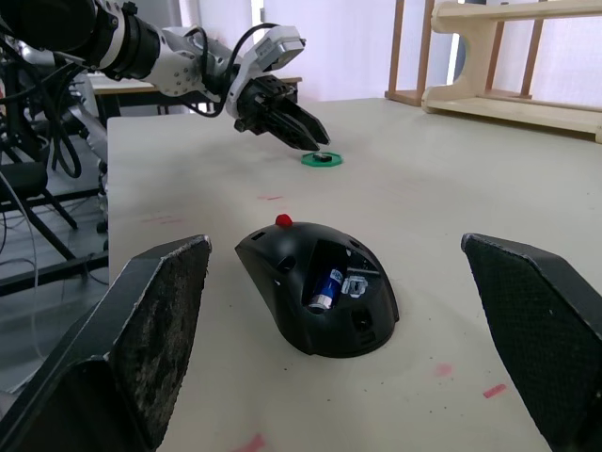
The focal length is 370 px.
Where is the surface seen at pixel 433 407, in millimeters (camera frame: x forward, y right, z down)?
(143, 51, 71)

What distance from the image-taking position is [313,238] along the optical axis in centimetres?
19.5

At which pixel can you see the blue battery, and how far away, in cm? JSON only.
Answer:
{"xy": [326, 285], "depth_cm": 17.7}

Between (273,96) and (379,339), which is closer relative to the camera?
(379,339)

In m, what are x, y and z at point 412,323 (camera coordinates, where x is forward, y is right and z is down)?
(0.188, 0.056, 0.051)

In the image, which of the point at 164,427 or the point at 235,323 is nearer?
the point at 164,427

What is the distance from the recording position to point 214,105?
1.524 ft

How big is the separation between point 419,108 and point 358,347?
0.79 m

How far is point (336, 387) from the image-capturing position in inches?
6.03

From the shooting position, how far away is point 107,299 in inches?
2.50

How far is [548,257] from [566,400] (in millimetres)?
27

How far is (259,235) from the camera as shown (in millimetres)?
224

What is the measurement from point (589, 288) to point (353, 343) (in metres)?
0.11

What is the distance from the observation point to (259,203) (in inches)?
12.98

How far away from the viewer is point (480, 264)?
3.74 inches

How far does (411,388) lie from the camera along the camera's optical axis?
152 mm

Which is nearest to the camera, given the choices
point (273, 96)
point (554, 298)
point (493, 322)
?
point (554, 298)

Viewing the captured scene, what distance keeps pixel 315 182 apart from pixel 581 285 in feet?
1.03
